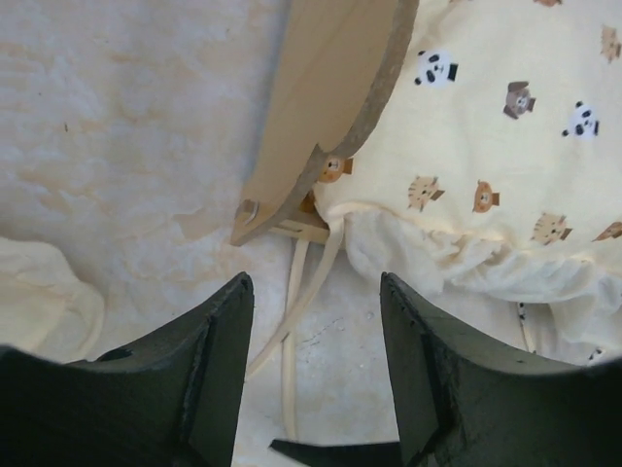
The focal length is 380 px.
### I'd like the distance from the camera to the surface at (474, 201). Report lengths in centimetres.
Depth: 30.7 cm.

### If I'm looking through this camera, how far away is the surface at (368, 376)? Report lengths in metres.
0.393 m, roughly.

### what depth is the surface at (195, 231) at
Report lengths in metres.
Its depth is about 0.350 m.

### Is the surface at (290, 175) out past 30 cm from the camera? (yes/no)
No

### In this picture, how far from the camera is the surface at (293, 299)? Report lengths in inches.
Roughly 14.8 in from the viewpoint.

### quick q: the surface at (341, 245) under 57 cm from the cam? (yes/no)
Yes

